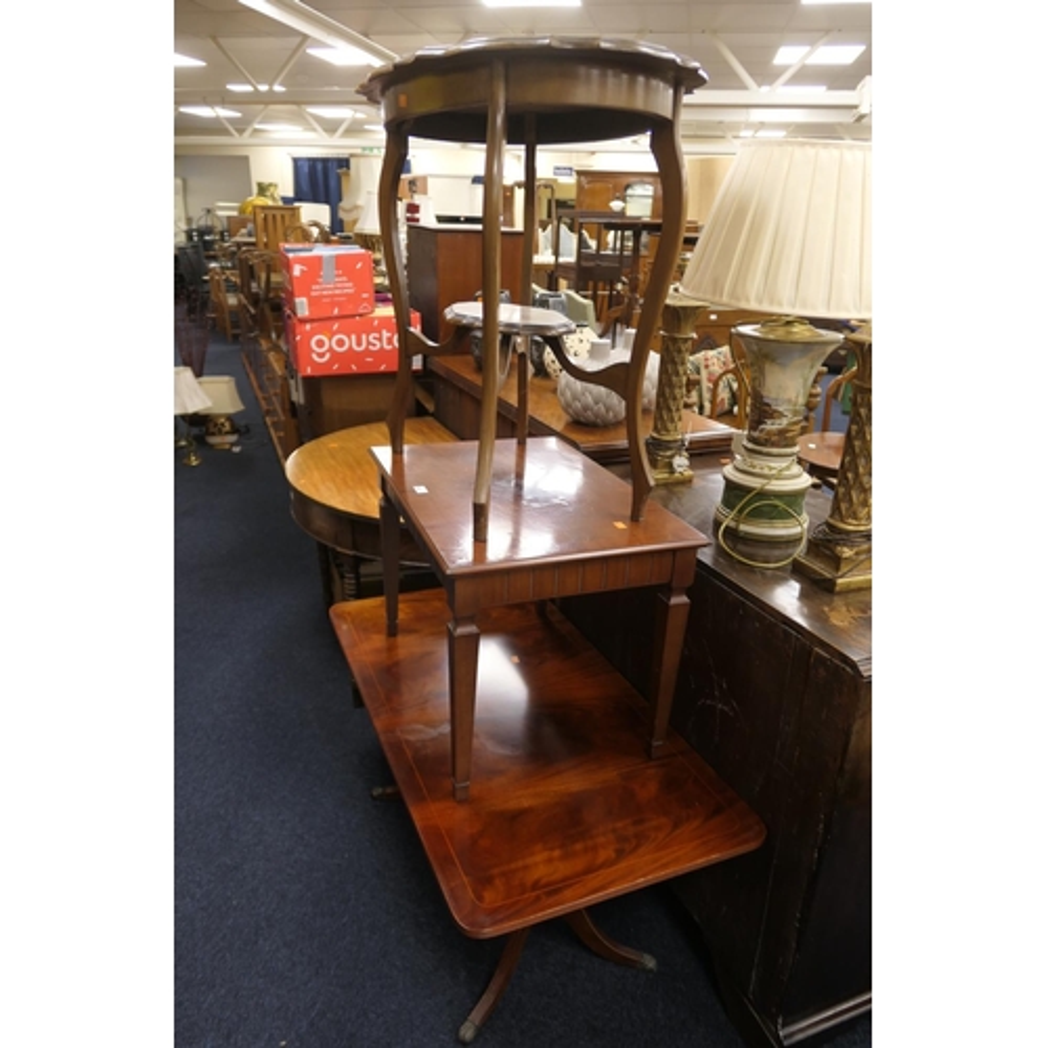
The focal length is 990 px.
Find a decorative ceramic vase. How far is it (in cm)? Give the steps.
Location: (592, 395)
Edge pixels: (592, 342), (592, 424)
Apparent size = 424 - 342 = 82 px
Real size ≈ 17.5 cm
Depth = focal length · real size / apparent size = 990 · 17.5 / 82 = 211.3 cm
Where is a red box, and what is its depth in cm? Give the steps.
Location: (346, 344)
Edge pixels: (288, 346), (420, 325)
Apparent size = √((420 - 288)² + (346 - 325)²) = 134 px
Real size ≈ 42.7 cm
Depth = focal length · real size / apparent size = 990 · 42.7 / 134 = 315.5 cm
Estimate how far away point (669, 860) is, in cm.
151.6
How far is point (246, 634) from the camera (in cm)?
292.1
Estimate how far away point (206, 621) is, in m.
2.992
